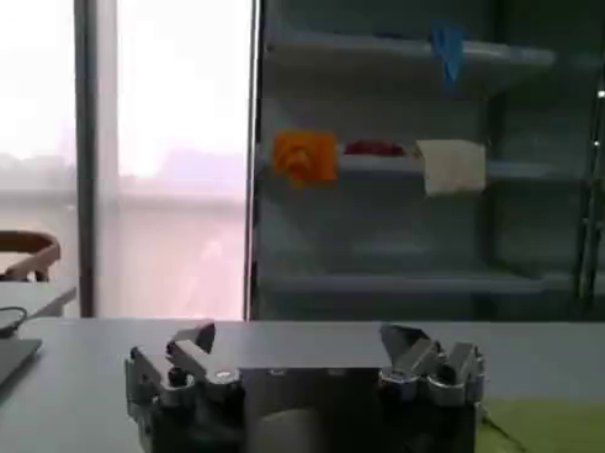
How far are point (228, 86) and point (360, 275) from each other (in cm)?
96.0

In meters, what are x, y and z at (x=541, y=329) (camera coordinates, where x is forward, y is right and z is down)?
(0.681, 0.386, 0.167)

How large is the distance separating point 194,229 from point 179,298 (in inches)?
12.28

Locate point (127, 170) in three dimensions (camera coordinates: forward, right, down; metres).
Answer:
(1.668, -0.739, -0.236)

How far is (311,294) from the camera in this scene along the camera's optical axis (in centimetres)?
156.1

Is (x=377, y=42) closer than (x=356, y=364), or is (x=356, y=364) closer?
(x=356, y=364)

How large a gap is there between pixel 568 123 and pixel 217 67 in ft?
4.125

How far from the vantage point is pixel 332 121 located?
1575 mm

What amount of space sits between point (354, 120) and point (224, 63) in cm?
58.3

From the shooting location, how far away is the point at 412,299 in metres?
1.621

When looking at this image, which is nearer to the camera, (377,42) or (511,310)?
(377,42)

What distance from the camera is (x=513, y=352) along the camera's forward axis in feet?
1.884

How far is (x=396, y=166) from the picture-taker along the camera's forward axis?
1.233m

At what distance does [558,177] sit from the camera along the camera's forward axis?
1.292m

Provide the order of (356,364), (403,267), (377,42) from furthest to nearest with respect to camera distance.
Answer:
(403,267)
(377,42)
(356,364)

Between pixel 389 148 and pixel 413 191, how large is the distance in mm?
330

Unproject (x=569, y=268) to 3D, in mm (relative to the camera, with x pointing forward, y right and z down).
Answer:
(1243, 784, 126)

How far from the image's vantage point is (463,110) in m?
1.639

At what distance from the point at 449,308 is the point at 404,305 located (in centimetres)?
18.5

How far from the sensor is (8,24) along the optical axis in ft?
5.140

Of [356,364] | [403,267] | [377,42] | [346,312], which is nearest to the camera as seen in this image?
[356,364]

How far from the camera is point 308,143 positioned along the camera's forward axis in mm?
1156
